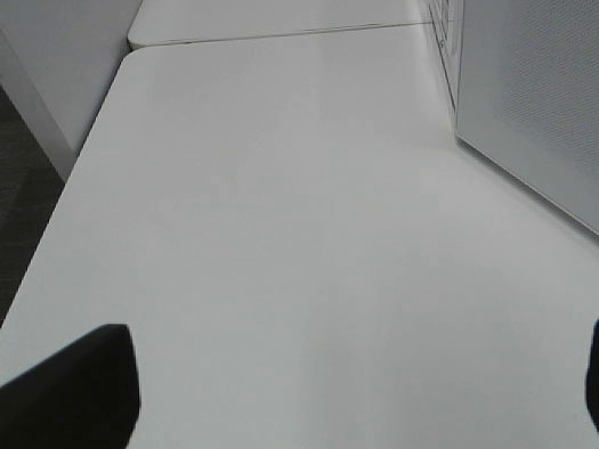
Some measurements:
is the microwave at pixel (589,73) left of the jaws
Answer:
No.
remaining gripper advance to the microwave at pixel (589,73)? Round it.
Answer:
About 27 cm.
